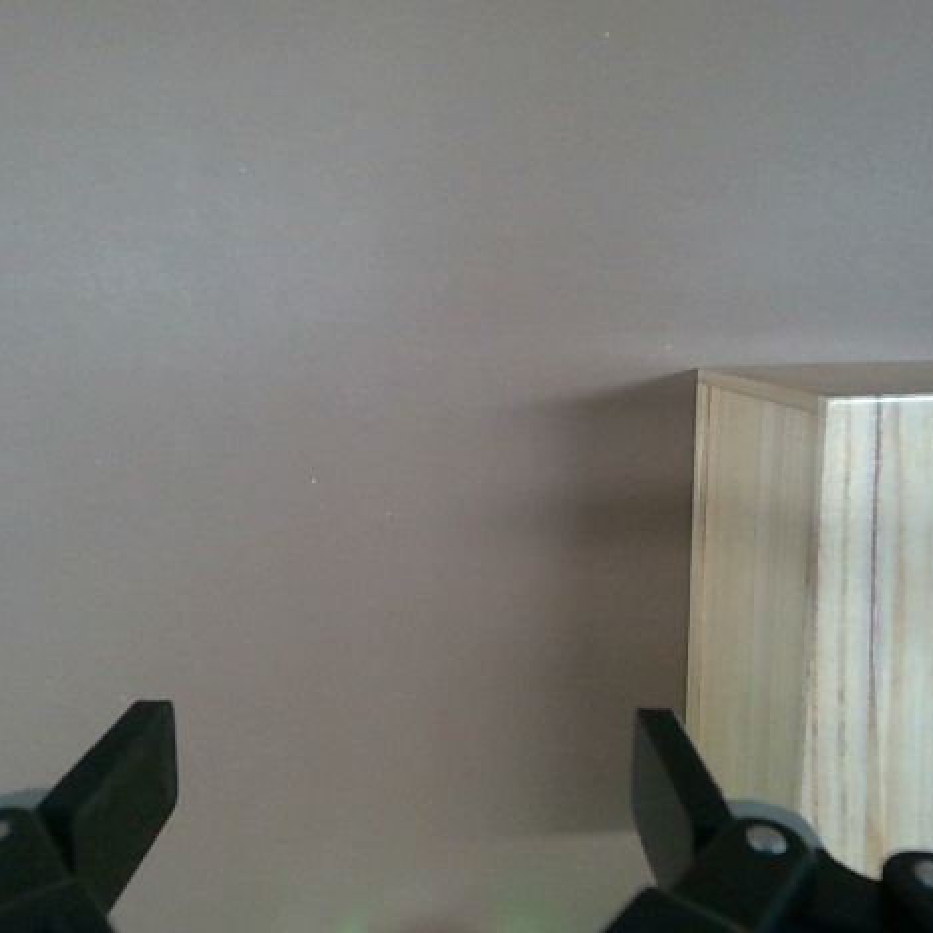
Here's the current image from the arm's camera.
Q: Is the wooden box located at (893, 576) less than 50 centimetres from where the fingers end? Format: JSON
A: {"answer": true}
